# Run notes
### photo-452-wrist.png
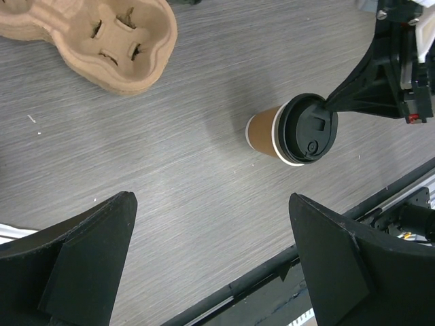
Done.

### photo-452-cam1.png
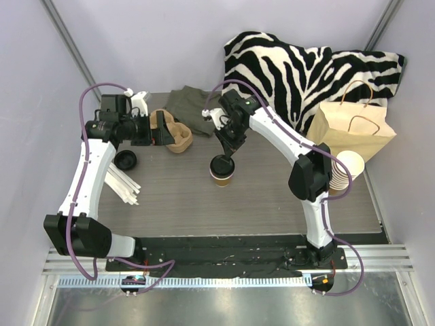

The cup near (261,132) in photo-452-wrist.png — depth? 0.365 metres
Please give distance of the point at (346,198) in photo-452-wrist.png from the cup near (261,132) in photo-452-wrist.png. 0.285 metres
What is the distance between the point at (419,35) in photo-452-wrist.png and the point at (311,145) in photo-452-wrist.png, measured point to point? 0.159 metres
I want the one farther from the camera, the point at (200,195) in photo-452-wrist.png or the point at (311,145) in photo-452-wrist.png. The point at (200,195) in photo-452-wrist.png
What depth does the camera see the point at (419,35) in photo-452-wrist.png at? 0.182 metres
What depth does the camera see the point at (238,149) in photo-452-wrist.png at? 0.421 metres
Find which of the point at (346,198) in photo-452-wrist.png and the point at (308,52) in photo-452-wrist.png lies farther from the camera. The point at (346,198) in photo-452-wrist.png
